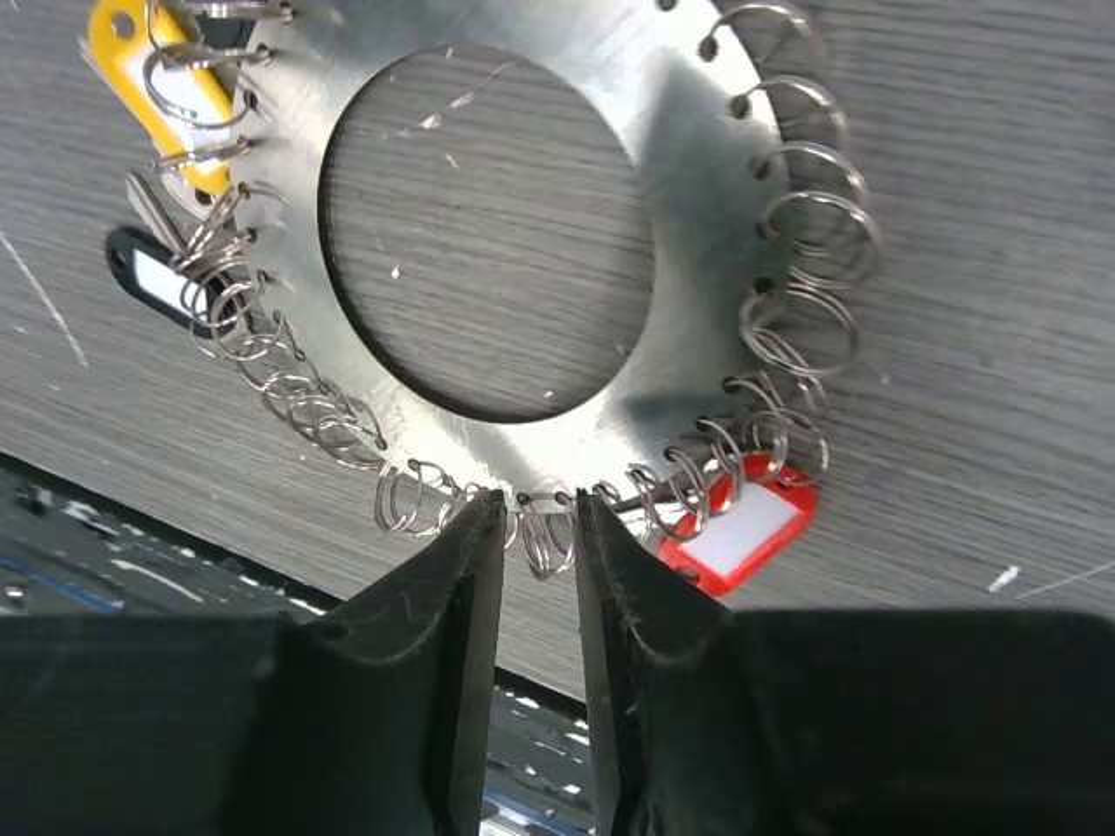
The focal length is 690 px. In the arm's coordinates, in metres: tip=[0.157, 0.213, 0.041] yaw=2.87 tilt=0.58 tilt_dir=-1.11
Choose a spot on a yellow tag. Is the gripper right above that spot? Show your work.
Yellow tag: pixel (122, 47)
Where the gripper would land: (585, 450)
Gap right in the picture ≈ -0.116 m
Gap up in the picture ≈ 0.092 m
Picture right, in the arm's axes = (cos(yaw), sin(yaw)) = (cos(2.87), sin(2.87)) = (-0.963, 0.268)
Picture up, in the arm's axes = (-sin(yaw), cos(yaw)) = (-0.268, -0.963)
Move = gap right · picture right + gap up · picture up = -0.116 · (-0.963, 0.268) + 0.092 · (-0.268, -0.963) = (0.087, -0.120) m
Target = tip + move = (0.157, 0.213) + (0.087, -0.120) = (0.244, 0.093) m
Length of the move = √(0.087² + (-0.120)²) = 0.148 m
Lined up (within 0.02 m)? 0.148 ≥ 0.02, so no
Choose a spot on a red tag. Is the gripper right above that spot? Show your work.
Red tag: pixel (772, 512)
Where the gripper would land: (585, 450)
Gap right in the picture ≈ 0.047 m
Gap up in the picture ≈ -0.006 m
Picture right, in the arm's axes = (cos(yaw), sin(yaw)) = (cos(2.87), sin(2.87)) = (-0.963, 0.268)
Picture up, in the arm's axes = (-sin(yaw), cos(yaw)) = (-0.268, -0.963)
Move = gap right · picture right + gap up · picture up = 0.047 · (-0.963, 0.268) + (-0.006) · (-0.268, -0.963) = (-0.044, 0.018) m
Target = tip + move = (0.157, 0.213) + (-0.044, 0.018) = (0.113, 0.231) m
Length of the move = √((-0.044)² + 0.018²) = 0.048 m
Lined up (within 0.02 m)? 0.048 ≥ 0.02, so no
